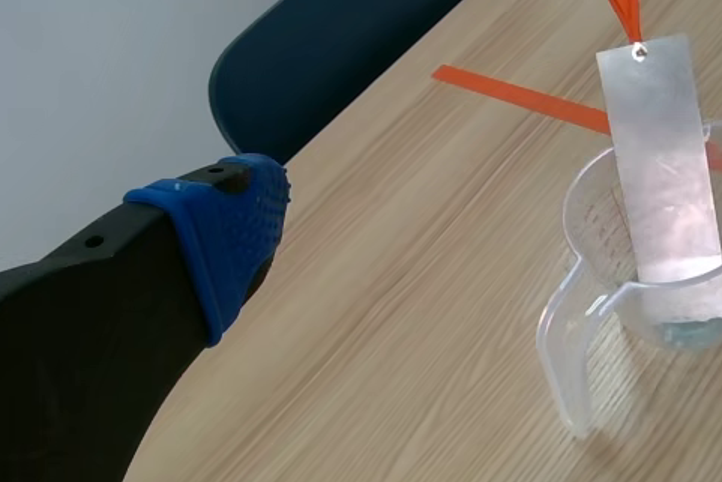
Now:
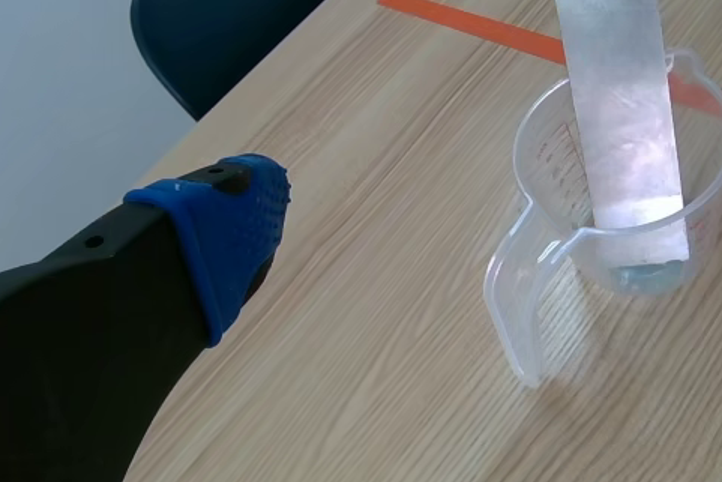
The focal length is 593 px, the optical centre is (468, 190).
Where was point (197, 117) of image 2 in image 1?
hidden
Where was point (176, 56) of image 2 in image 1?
[246, 124]
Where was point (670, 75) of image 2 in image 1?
[707, 144]
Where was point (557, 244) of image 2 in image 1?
[604, 298]
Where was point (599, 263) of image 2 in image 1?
[644, 319]
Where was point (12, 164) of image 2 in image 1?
[85, 222]
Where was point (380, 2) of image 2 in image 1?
[434, 76]
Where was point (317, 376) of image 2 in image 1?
[373, 423]
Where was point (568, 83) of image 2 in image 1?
[612, 151]
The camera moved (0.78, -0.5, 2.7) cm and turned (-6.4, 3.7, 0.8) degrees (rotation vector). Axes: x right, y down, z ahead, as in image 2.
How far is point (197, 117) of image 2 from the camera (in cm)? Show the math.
Same point in image 1: hidden, so can't triangulate
Depth ~ 57.6 cm
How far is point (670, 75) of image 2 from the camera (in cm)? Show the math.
Same point in image 1: (707, 144)
Lens distortion: small
With the camera's turn undone = (707, 144) rotated by (6.4, -3.7, -0.8) degrees = (666, 75)
Shift in x = 666 - 670 = -4 px, too small to triangulate
Depth ~ 26.6 cm
